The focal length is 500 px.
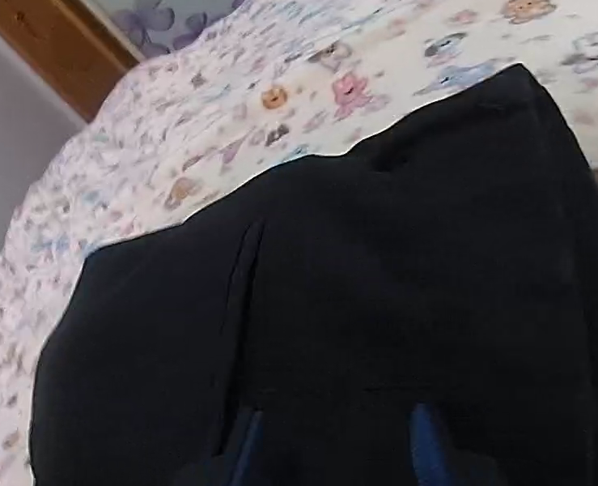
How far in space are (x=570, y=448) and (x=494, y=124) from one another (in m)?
0.128

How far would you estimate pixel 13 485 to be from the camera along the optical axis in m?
0.292

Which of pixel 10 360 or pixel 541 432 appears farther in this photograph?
pixel 10 360

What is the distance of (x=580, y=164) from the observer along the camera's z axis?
14.2cm

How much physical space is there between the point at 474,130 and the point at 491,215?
4.8 centimetres

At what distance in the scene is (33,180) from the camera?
2.793 metres

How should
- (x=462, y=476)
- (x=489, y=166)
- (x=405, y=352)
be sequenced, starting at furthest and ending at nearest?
(x=489, y=166)
(x=405, y=352)
(x=462, y=476)

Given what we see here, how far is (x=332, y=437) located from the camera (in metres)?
0.132

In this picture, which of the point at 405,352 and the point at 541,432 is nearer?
the point at 541,432

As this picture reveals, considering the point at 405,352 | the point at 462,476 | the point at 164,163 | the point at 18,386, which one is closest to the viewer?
the point at 462,476

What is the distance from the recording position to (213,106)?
1.948ft

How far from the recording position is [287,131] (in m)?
0.347

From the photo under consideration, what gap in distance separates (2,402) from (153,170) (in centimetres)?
30.2

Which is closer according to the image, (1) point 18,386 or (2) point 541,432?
(2) point 541,432

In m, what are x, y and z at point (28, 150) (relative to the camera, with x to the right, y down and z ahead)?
(-1.734, -0.624, 2.835)

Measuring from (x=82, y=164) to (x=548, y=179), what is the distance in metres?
0.892

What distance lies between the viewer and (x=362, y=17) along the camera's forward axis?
41.2cm

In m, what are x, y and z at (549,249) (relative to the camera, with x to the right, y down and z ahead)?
(0.071, 0.001, 0.130)

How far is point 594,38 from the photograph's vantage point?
196 millimetres

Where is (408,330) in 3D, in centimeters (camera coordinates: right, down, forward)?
(3.1, 2.5, 14.0)

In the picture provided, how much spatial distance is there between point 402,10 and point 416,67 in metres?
0.095

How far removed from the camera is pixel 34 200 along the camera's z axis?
36.06 inches

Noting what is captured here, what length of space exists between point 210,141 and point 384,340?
0.348 metres
